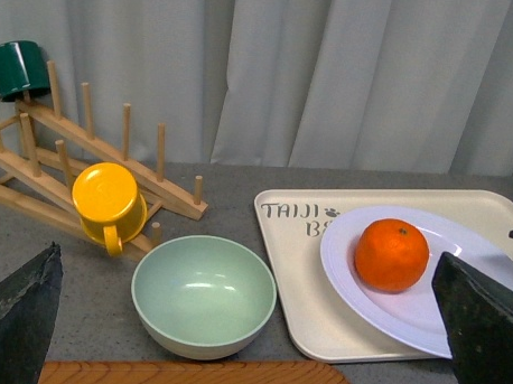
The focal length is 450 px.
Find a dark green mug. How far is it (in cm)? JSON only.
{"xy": [18, 68], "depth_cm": 60.7}
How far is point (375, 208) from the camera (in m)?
0.594
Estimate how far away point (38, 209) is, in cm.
57.4
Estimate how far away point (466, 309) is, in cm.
8.7
